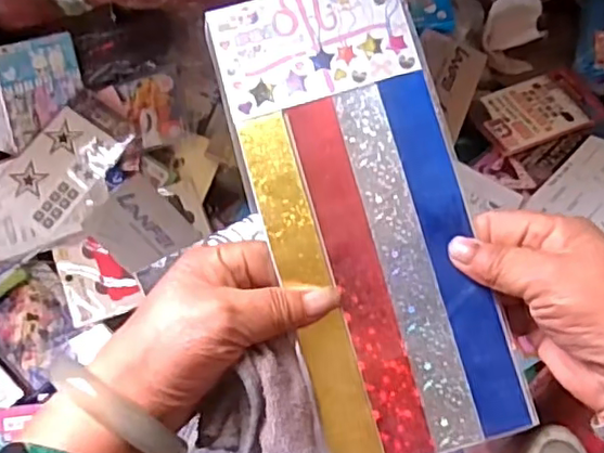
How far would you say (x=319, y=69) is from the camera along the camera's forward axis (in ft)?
1.12

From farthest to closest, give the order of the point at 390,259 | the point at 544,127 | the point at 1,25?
the point at 1,25, the point at 544,127, the point at 390,259

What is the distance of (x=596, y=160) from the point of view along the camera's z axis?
2.409ft

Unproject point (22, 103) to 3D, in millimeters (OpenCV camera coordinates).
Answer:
(-329, -147, 803)

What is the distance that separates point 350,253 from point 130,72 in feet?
2.01

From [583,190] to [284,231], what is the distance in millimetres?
496

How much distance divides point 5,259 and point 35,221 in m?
0.05

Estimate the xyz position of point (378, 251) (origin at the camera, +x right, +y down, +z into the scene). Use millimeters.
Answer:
(39, 13, 331)

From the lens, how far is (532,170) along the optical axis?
29.16 inches

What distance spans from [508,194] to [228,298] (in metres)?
0.44

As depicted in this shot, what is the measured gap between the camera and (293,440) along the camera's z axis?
0.31m

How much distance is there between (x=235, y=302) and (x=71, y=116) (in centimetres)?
60.5

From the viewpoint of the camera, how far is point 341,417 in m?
0.33

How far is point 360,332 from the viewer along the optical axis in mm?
331

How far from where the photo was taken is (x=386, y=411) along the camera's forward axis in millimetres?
329

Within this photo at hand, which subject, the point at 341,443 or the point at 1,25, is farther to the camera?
the point at 1,25

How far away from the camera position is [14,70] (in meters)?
0.79

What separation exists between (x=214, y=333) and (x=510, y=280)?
0.449 ft

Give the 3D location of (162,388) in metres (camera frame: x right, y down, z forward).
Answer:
(-0.061, 0.071, 0.300)

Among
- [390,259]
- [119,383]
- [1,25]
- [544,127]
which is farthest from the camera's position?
[1,25]

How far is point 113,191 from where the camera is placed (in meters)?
0.80

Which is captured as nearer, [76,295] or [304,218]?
[304,218]

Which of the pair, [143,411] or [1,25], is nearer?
[143,411]
